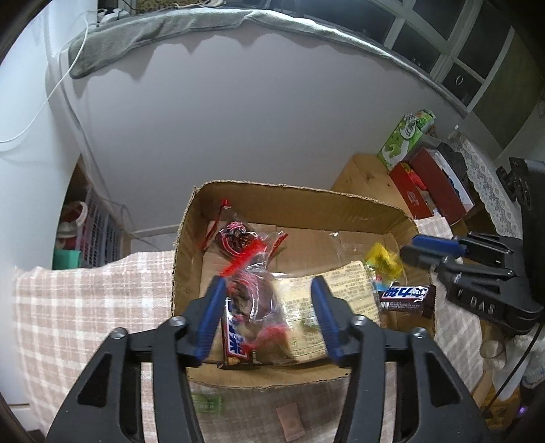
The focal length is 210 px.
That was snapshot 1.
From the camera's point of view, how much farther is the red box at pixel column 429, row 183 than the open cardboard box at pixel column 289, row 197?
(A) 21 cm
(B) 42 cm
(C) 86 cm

B

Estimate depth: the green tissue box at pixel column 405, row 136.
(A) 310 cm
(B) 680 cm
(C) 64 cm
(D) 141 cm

C

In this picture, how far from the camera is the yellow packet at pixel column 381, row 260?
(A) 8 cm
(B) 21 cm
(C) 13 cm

B

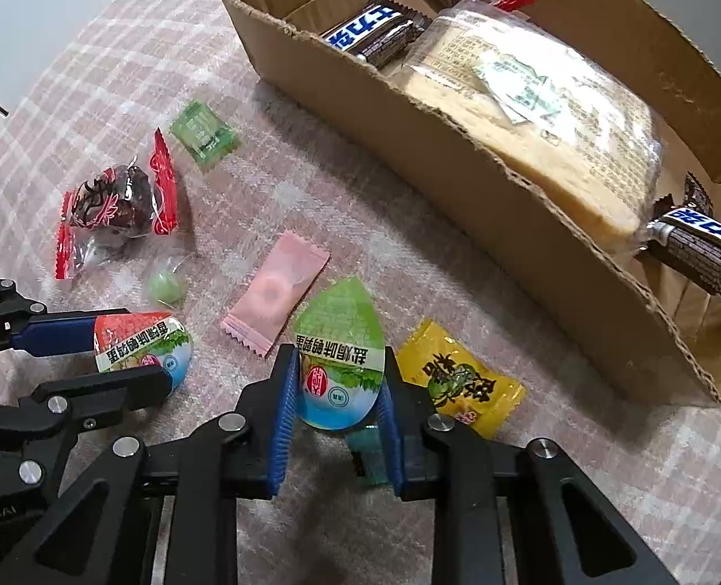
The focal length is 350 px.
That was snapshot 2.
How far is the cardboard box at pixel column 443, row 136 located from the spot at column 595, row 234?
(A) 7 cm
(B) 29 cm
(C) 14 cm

A

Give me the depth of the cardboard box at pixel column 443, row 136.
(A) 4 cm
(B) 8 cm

B

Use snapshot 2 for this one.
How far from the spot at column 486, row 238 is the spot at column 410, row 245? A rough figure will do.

3 cm

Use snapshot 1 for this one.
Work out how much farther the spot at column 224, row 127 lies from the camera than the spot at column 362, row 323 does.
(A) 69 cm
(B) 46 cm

B

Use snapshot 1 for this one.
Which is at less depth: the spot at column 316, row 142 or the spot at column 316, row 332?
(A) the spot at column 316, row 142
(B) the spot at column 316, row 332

B

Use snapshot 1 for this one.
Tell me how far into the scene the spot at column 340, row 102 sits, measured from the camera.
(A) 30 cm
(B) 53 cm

B

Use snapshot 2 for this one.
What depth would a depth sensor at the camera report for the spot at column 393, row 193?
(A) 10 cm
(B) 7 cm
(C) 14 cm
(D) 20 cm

C

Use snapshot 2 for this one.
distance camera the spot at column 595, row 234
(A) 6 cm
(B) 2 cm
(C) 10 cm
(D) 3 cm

C

